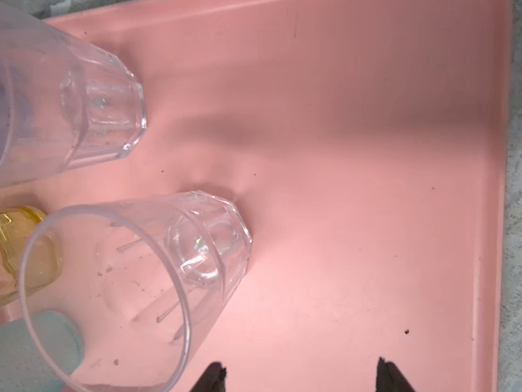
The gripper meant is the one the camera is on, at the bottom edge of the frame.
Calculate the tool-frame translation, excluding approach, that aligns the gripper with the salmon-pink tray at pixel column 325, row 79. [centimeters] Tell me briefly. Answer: It's 1.8 cm right and 6.4 cm up.
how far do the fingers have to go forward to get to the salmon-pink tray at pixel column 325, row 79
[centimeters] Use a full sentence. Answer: The salmon-pink tray at pixel column 325, row 79 lies ahead of the gripper tips, along the gripper axis, by 12.8 cm.
